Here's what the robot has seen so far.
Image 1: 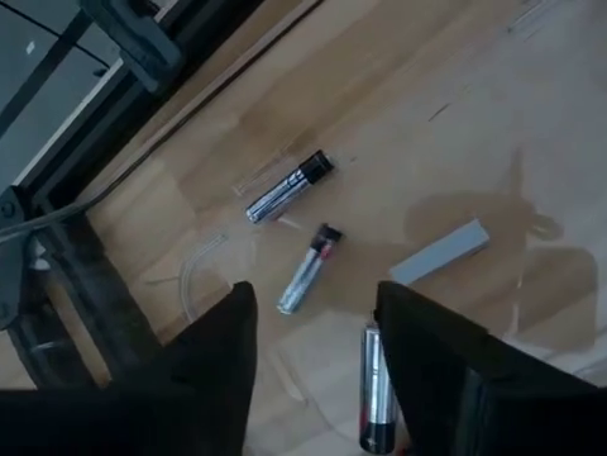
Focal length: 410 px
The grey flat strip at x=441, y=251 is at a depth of 16.6 cm.
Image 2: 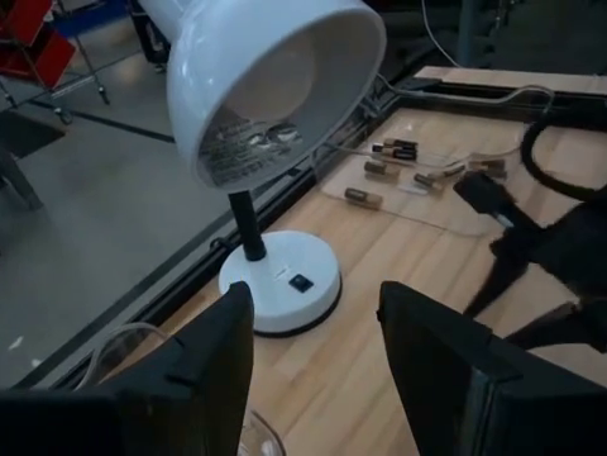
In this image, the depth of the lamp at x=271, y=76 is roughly 21.1 cm.
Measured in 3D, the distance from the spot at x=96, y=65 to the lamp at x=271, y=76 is 491.6 cm.
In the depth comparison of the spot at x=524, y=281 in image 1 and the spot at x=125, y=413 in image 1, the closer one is the spot at x=125, y=413 in image 1.
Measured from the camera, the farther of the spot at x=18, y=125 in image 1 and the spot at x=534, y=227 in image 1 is the spot at x=18, y=125 in image 1.
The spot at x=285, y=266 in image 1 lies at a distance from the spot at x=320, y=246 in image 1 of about 2.1 cm.
